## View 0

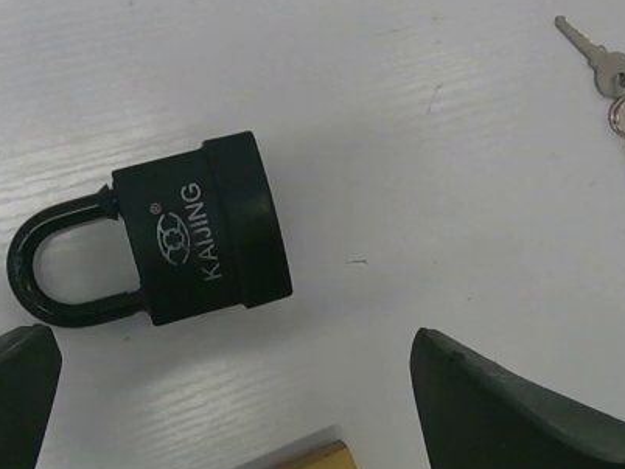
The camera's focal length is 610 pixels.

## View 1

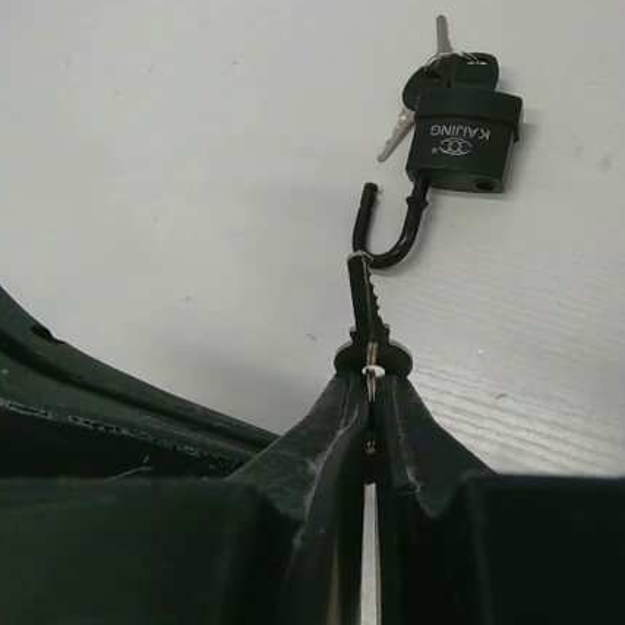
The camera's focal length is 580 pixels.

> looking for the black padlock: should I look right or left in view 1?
right
